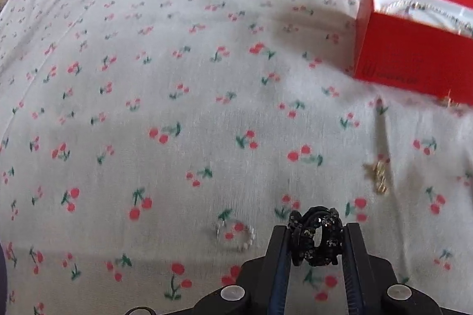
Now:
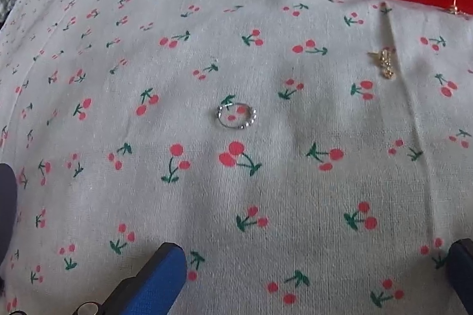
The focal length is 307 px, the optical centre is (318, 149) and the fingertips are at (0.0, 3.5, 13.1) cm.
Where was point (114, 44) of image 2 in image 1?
[99, 122]
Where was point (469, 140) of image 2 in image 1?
[451, 261]
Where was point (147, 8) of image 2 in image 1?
[133, 78]
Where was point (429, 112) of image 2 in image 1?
[418, 235]
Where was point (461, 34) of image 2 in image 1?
[452, 133]
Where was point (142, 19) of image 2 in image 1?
[128, 92]
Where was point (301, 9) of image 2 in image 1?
[297, 109]
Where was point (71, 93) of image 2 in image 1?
[56, 171]
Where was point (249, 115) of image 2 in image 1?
[247, 234]
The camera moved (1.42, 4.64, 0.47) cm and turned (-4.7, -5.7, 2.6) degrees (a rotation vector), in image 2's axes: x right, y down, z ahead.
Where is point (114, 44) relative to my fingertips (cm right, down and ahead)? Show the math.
Same point in image 1: (99, 122)
Lens distortion: too large to triangulate
Depth by eye ≈ 16.9 cm
Right of the camera ≈ -14.1 cm
Down from the camera ≈ -7.2 cm
From the fingertips = (right, down, depth) − fingertips = (-14.1, -7.2, 16.9) − (0.0, 3.5, 13.1) = (-14.1, -10.7, 3.8) cm
Between the fingers? no
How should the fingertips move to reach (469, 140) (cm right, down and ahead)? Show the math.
Same point in image 1: (451, 261)
Lens distortion: too large to triangulate
Depth by eye ≈ 13.2 cm
Right of the camera ≈ 7.1 cm
Down from the camera ≈ -0.4 cm
From the fingertips = (right, down, depth) − fingertips = (7.1, -0.4, 13.2) − (0.0, 3.5, 13.1) = (7.1, -3.9, 0.1) cm
Between the fingers? no
